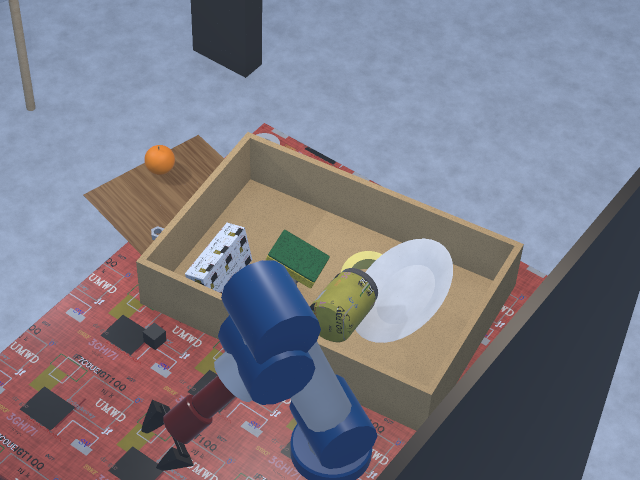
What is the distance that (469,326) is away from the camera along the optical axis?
2.504 m

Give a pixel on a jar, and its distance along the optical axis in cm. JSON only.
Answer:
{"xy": [344, 304], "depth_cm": 247.7}

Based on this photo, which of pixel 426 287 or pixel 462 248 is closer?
pixel 426 287

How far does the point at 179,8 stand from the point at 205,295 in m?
2.275

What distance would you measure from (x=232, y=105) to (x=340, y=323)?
6.419ft

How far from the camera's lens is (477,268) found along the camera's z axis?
273.1 cm

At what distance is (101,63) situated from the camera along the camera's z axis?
14.560ft

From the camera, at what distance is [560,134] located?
4.284 m

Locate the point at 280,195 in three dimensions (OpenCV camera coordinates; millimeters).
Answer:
(-80, -90, 2868)

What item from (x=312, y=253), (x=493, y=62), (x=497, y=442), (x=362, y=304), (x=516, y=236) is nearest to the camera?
(x=497, y=442)

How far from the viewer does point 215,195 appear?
2764 mm

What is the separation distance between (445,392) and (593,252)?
0.462m

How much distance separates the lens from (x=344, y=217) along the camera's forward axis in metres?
2.828

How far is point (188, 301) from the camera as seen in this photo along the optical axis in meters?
2.583

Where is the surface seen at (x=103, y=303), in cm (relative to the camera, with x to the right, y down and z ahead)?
(-40.9, 12.0, 266.8)

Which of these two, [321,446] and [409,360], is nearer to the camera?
[321,446]

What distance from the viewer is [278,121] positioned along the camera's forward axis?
4.284 meters

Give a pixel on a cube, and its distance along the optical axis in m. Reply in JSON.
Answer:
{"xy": [154, 336], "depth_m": 2.581}

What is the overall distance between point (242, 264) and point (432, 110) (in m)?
1.761
